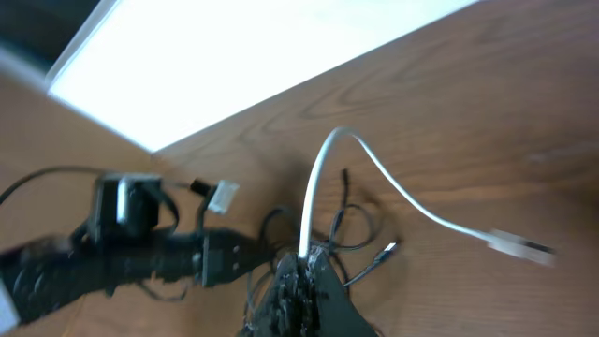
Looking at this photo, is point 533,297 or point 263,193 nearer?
point 533,297

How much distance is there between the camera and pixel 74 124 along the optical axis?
89.4cm

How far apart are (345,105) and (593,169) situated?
347 mm

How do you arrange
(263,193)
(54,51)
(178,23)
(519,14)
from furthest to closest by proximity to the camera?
(54,51), (178,23), (263,193), (519,14)

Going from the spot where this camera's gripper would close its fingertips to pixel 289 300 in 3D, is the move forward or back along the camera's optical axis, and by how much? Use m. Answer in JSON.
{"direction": "back", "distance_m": 0.030}

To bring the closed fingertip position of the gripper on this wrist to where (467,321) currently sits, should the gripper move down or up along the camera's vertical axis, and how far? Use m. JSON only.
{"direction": "down", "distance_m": 0.114}

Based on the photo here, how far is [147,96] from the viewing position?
829mm

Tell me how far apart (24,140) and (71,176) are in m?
0.14

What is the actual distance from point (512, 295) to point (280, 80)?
583 mm

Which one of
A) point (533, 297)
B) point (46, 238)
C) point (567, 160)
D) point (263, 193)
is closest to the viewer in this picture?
point (533, 297)

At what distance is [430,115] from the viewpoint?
0.43m

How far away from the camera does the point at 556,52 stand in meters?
0.36

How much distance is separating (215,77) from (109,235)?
49.5cm

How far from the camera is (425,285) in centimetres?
32.7

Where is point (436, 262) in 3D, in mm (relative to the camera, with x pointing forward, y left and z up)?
(332, -154, -105)

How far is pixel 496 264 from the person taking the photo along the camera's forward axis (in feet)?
0.97

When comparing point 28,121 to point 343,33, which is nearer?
point 343,33

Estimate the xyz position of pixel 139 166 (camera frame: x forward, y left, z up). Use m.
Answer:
(1.025, 0.531, 0.003)

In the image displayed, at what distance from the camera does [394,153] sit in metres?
0.43

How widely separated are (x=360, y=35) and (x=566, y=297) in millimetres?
496

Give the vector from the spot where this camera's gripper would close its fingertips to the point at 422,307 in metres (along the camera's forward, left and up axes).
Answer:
(0.224, -0.133, -0.114)

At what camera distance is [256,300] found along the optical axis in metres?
0.46

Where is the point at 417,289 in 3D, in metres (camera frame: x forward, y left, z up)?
(0.330, -0.132, -0.134)

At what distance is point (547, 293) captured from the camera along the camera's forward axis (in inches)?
10.40

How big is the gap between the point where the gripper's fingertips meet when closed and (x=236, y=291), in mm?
446

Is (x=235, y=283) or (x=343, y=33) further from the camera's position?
(x=343, y=33)

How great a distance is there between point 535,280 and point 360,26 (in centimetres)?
47.6
